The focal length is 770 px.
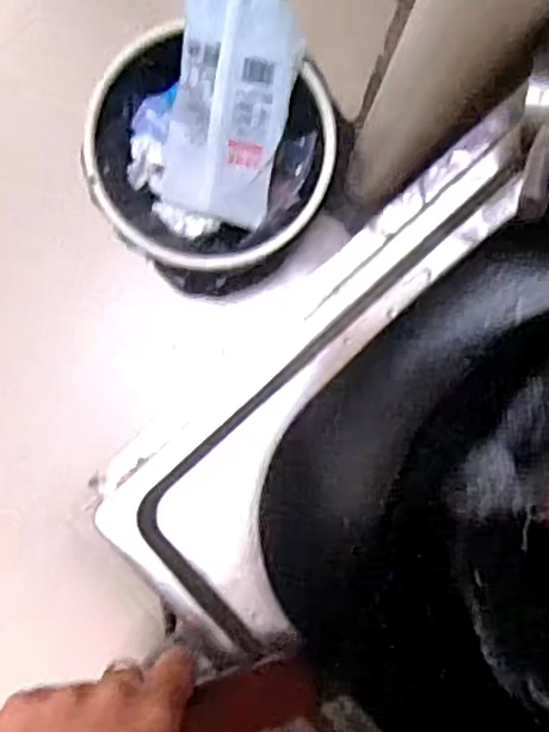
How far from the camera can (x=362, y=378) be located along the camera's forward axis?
1.841 feet

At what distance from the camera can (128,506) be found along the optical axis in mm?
394

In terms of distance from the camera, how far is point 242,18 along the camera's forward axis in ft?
2.417

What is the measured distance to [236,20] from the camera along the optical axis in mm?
736

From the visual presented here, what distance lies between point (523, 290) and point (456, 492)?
150mm

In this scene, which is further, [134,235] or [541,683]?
[134,235]

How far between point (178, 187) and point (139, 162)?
0.168 feet

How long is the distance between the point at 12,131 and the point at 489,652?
0.938m

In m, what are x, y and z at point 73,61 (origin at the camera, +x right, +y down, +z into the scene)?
(-0.280, -0.425, 1.071)

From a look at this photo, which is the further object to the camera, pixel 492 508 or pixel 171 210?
pixel 171 210

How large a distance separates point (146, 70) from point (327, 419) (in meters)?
0.484

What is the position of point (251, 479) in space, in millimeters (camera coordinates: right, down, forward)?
(-12, 60, 408)

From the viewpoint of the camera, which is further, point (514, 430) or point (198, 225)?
point (198, 225)

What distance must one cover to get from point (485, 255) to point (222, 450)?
253mm

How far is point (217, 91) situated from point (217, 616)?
558 millimetres

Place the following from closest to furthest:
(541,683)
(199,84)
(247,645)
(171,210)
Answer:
(247,645), (541,683), (199,84), (171,210)

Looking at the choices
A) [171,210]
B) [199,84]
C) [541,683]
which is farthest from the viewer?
[171,210]

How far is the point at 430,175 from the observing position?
37.9cm

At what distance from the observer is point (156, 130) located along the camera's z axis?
0.891 meters

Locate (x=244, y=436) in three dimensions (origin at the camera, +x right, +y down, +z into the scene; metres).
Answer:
(-0.016, 0.037, 0.410)

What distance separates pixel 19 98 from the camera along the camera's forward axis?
1080mm

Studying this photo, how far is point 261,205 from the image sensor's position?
86.5cm

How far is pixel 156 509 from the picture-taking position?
0.396m
